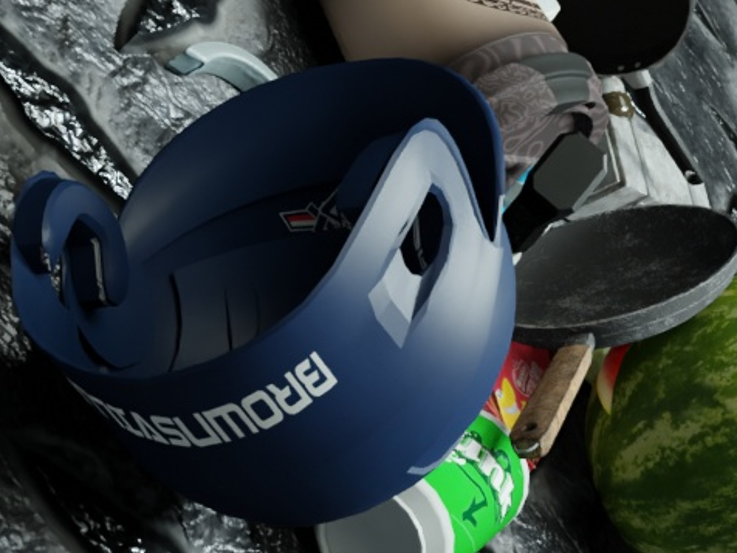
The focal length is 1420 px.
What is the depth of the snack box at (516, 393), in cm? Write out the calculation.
Endpoints: (542, 349), (503, 432)
Actual size: about 6.9 cm
Apparent size = sqrt((542 - 503)^2 + (432 - 349)^2) = 92 px
Distance = focal length * actual size / apparent size = 1420 * 6.9 / 92 = 106.5 cm
